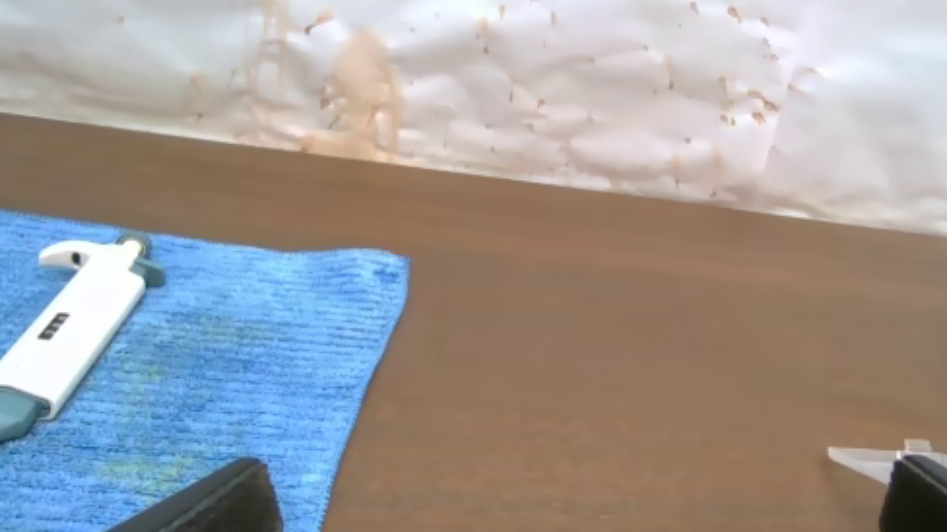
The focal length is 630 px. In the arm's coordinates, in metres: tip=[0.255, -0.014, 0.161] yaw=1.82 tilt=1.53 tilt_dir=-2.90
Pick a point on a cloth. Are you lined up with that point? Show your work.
Cloth: pixel (229, 379)
Where the gripper would land, going straight down: below the image
Gap right in the image ≈ -0.162 m
Gap up in the image ≈ 0.181 m
Image right, in the arm's axes = (cos(yaw), sin(yaw)) = (cos(1.82), sin(1.82)) = (-0.247, 0.969)
Image up, in the arm's axes = (-sin(yaw), cos(yaw)) = (-0.969, -0.247)
Move = gap right · image right + gap up · image up = -0.162 · (-0.247, 0.969) + 0.181 · (-0.969, -0.247) = (-0.135, -0.202) m
Target = tip + move = (0.255, -0.014) + (-0.135, -0.202) = (0.120, -0.216) m
Distance to move = √((-0.135)² + (-0.202)²) = 0.243 m
Lined up (within 0.02 m)? 0.243 ≥ 0.02, so no
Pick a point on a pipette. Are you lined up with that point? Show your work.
Pipette: pixel (65, 325)
Where the gripper would land, going straight down: below the image
Gap right in the image ≈ -0.243 m
Gap up in the image ≈ 0.177 m
Image right, in the arm's axes = (cos(yaw), sin(yaw)) = (cos(1.82), sin(1.82)) = (-0.247, 0.969)
Image up, in the arm's axes = (-sin(yaw), cos(yaw)) = (-0.969, -0.247)
Move = gap right · image right + gap up · image up = -0.243 · (-0.247, 0.969) + 0.177 · (-0.969, -0.247) = (-0.111, -0.279) m
Target = tip + move = (0.255, -0.014) + (-0.111, -0.279) = (0.144, -0.293) m
Distance to move = √((-0.111)² + (-0.279)²) = 0.300 m
Lined up (within 0.02 m)? 0.300 ≥ 0.02, so no
